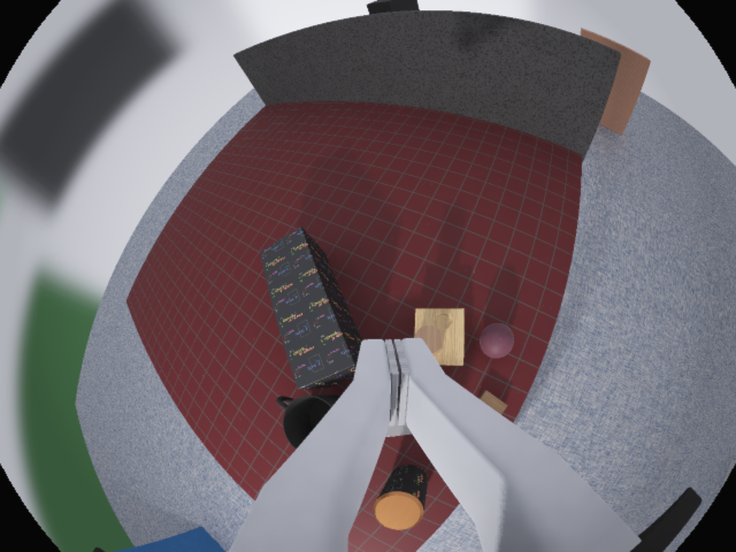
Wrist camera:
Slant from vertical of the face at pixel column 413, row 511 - 88 degrees
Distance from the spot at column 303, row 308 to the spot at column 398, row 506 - 32 centimetres
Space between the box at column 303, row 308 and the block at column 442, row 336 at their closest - 7 centimetres
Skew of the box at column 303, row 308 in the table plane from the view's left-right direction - 66 degrees
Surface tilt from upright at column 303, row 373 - 90 degrees
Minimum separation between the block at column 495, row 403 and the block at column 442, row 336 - 6 centimetres
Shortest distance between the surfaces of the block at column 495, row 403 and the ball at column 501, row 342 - 5 centimetres
